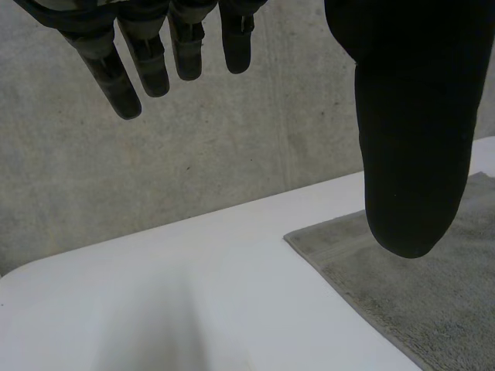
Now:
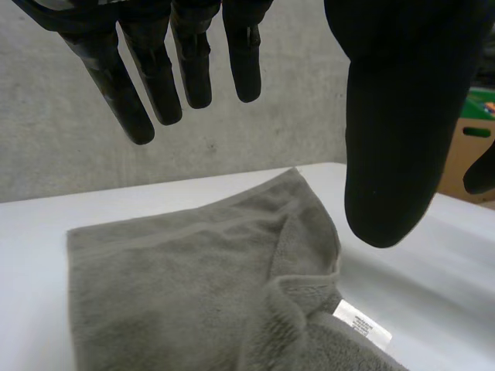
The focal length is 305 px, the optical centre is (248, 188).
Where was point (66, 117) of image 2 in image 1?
[239, 129]
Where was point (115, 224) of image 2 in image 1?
[324, 225]
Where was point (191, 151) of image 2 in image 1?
[347, 145]
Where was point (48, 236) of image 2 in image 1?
[265, 242]
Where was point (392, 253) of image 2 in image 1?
out of view
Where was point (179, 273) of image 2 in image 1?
[448, 267]
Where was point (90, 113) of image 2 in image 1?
[258, 121]
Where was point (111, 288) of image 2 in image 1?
[388, 287]
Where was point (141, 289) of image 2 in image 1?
[422, 287]
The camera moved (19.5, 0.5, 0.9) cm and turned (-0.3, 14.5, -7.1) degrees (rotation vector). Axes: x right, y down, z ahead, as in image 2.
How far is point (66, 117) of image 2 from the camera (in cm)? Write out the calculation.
Match in image 1: (239, 129)
Lens distortion: small
Corrected for the turn = (239, 129) rotated by (0.3, -14.5, 7.1) degrees = (168, 119)
Disparity in x = 168 − 66 = 102 px
Pixels from centre = 168 − 248 = -80 px
Depth = (focal length × move right − pixels from centre × move ahead) ÷ disparity = (305 × 19.5 − (-80) × 0.9) ÷ 102 = (5947.5 − (-72)) ÷ 102 = 6019.5 ÷ 102 = 59.0 cm
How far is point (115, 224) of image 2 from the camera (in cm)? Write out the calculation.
Match in image 1: (324, 225)
Lens distortion: small
Corrected for the turn = (324, 225) rotated by (0.3, -14.5, 7.1) degrees = (241, 227)
Disparity in x = 241 − 115 = 126 px
Pixels from centre = 241 − 248 = -7 px
Depth = (focal length × move right − pixels from centre × move ahead) ÷ disparity = (305 × 19.5 − (-7) × 0.9) ÷ 126 = (5947.5 − (-6.3)) ÷ 126 = 5953.8 ÷ 126 = 47.3 cm
